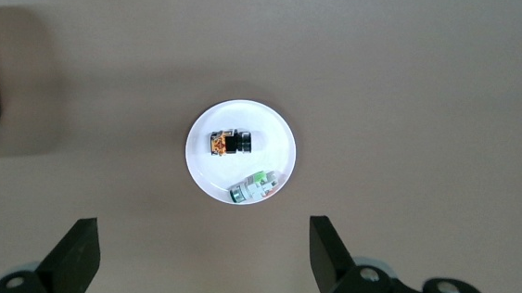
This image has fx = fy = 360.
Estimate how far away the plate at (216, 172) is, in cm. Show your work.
Physical span ≈ 18.5 cm
Edges: (185, 152), (295, 152)
Span in pixels = 295 - 185 = 110 px
Distance = focal length * physical span / span in pixels = 360 * 18.5 / 110 = 60.5 cm
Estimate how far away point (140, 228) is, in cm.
65.5
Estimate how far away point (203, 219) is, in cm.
64.7
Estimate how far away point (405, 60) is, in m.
0.58
